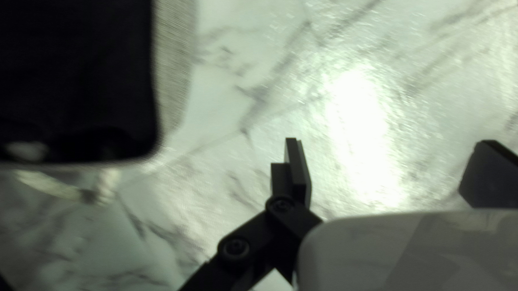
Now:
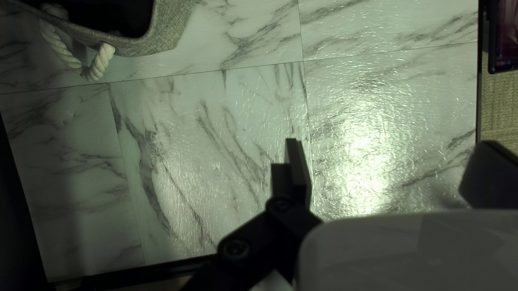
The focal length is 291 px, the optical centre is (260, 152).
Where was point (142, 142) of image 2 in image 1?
[174, 239]
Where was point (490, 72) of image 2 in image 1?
out of view
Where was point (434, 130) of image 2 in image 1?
[488, 117]
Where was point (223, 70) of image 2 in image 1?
[243, 129]
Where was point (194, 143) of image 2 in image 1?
[233, 220]
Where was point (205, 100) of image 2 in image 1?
[233, 170]
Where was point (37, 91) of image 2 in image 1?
[30, 227]
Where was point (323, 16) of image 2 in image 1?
[342, 29]
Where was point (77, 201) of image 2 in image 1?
out of view
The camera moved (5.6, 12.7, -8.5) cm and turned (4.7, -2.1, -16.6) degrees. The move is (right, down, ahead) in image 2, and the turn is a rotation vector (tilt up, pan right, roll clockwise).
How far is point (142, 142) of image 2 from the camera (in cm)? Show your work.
Same point in image 1: (174, 239)
Lens distortion: small
Without the rotation = (174, 239) rotated by (-4.7, 2.1, 16.6) degrees = (158, 237)
Disparity in y = 237 - 142 = 95 px
Pixels from centre = 237 - 152 = 85 px
Depth = (focal length · move down - pixels from centre · move ahead) / disparity = (291 · 12.7 - 85 · (-8.5)) / 95 = (3695.7 - (-722.5)) / 95 = 4418.2 / 95 = 46.5 cm
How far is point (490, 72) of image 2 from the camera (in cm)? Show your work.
Same point in image 1: out of view, so can't triangulate
Estimated depth ≈ 50.8 cm
